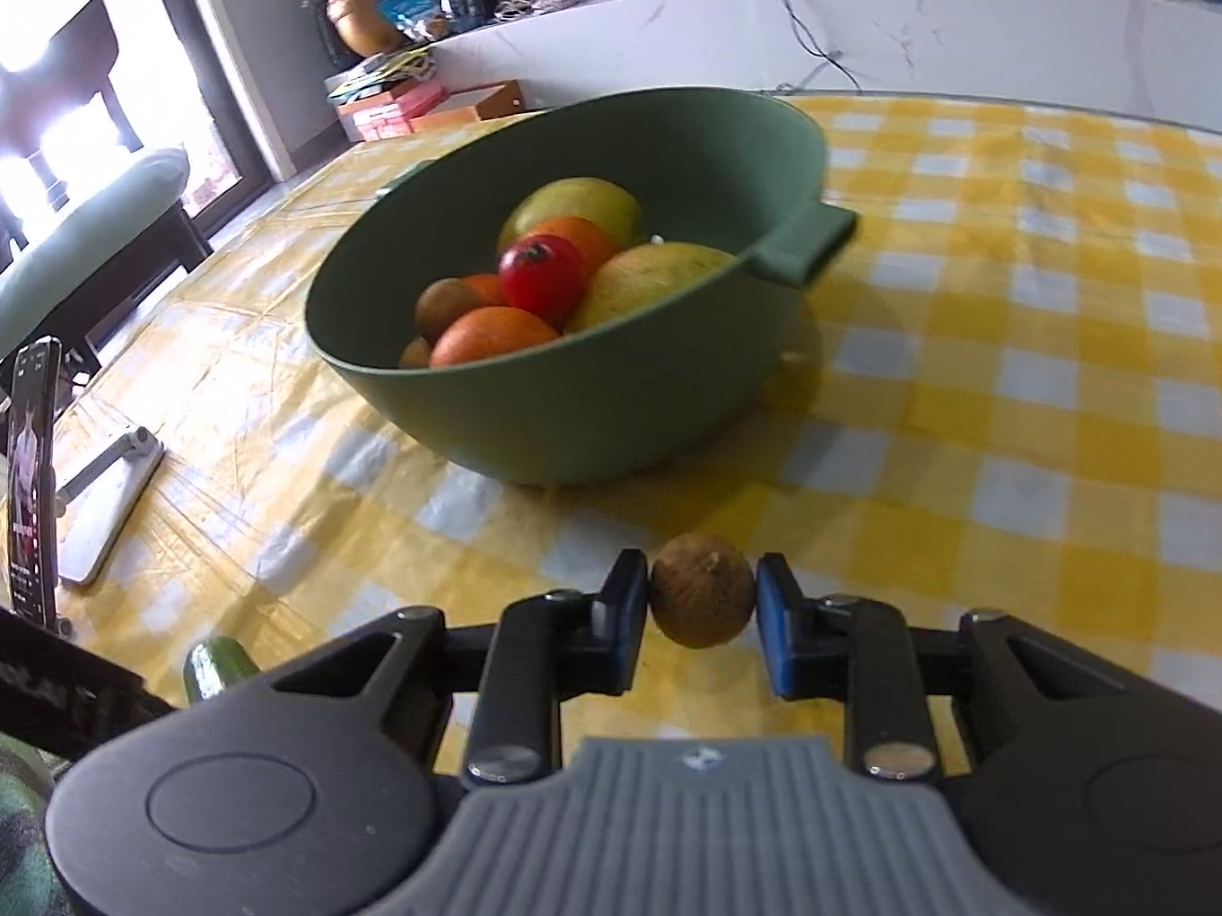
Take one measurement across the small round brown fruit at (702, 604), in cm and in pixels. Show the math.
Actual size ≈ 2.4 cm
Edges: (702, 533), (702, 649)
Size in the image = 649 − 533 = 116 px
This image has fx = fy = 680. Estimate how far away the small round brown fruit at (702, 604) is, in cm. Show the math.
Depth = focal length × actual size ÷ size in the image = 680 × 2.4 ÷ 116 = 14.1 cm
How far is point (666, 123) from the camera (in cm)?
28.7
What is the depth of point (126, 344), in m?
0.455
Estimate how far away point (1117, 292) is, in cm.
24.7
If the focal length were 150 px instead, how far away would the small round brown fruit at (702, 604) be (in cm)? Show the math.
Depth = focal length × actual size ÷ size in the image = 150 × 2.4 ÷ 116 = 3.1 cm
